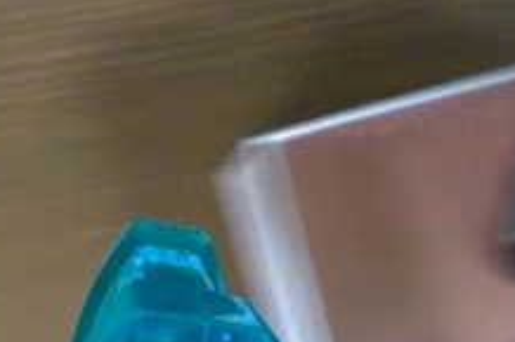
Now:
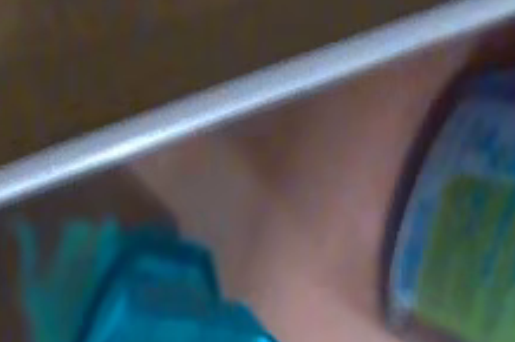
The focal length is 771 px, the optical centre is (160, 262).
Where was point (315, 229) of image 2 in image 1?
[474, 207]
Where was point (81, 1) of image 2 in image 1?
[350, 70]
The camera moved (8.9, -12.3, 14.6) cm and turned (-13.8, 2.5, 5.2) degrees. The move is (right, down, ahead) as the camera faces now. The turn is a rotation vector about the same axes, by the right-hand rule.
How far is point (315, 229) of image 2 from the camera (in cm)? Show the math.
Match in image 1: (474, 207)
Lens distortion: small
Corrected for the turn = (474, 207) rotated by (13.8, -2.5, -5.2) degrees = (435, -12)
Disparity in y = -12 - 229 = -241 px
Pixels from centre = -12 - 262 = -274 px
Depth = (focal length * move down - pixels from centre * move ahead) / disparity = (771 * (-12.3) - (-274) * 14.6) / (-241) = (-9483.3 - (-4000.4)) / (-241) = -5482.9 / (-241) = 22.8 cm
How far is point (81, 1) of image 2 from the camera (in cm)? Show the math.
Match in image 1: (350, 70)
Lens distortion: small
Corrected for the turn = (350, 70) rotated by (13.8, -2.5, -5.2) degrees = (303, -158)
Disparity in x = 303 - 81 = 222 px
Pixels from centre = 303 - 160 = 143 px
Depth = (focal length * move right - pixels from centre * move ahead) / disparity = (771 * 8.9 - 143 * 14.6) / 222 = (6861.9 - 2087.8) / 222 = 4774.1 / 222 = 21.5 cm
